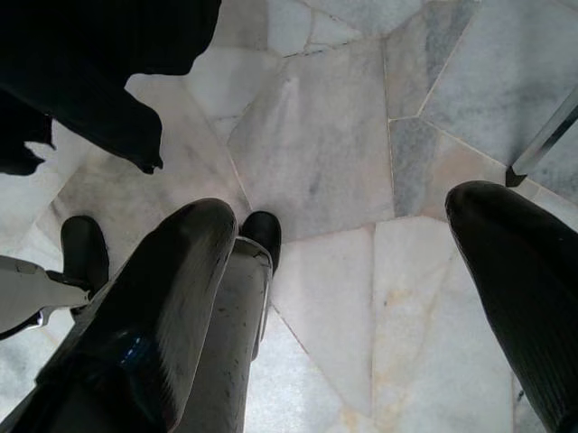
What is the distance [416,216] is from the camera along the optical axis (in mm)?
640

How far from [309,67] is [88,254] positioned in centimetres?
49.8

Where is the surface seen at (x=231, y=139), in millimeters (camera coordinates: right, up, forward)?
(-102, 129, 646)

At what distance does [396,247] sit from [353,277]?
0.298ft

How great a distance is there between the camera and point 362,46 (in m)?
0.64

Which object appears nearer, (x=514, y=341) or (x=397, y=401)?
(x=514, y=341)

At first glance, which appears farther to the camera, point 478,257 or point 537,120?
point 537,120

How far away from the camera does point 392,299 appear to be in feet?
2.10

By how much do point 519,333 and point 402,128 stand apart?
61.1cm

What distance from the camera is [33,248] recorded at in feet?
2.16

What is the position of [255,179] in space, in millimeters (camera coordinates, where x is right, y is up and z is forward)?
(-60, 59, 646)

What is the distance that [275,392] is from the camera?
65.4 cm

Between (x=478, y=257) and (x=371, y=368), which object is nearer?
(x=478, y=257)

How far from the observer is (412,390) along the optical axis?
64.3 centimetres

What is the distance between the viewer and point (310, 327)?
2.121 ft

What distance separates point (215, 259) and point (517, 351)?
6.8 centimetres

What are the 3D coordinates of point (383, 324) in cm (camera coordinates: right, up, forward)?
(16.5, -19.7, 64.2)

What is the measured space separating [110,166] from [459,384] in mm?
725

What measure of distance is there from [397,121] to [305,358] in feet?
1.47

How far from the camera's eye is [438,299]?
0.64m

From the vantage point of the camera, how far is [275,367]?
2.138 feet
